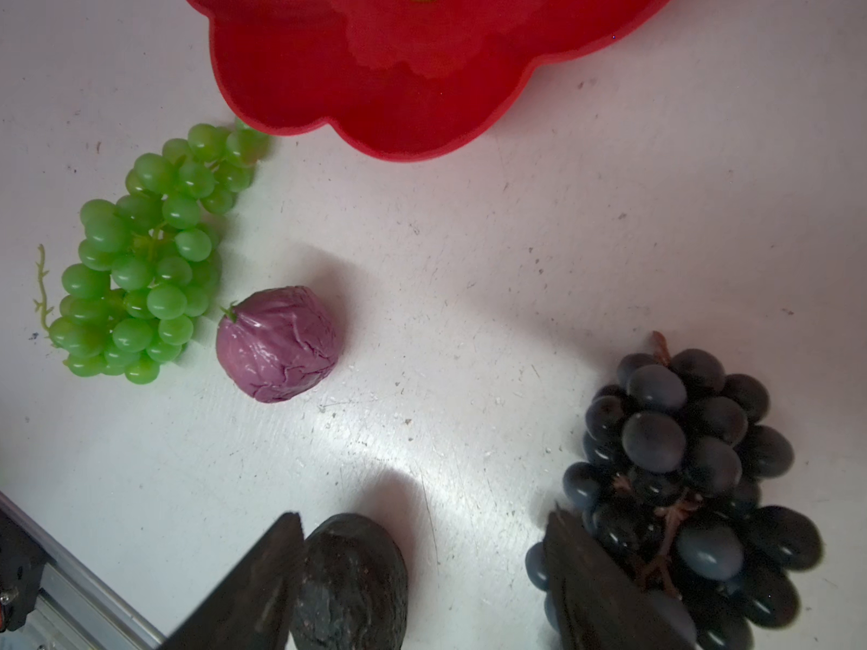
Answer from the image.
Say how the jaws should travel, in their own frame, to arrive at the red flower-shaped fruit bowl at (407, 73). A rough figure will do.
Left: 1 in, up: 4 in, forward: 7 in

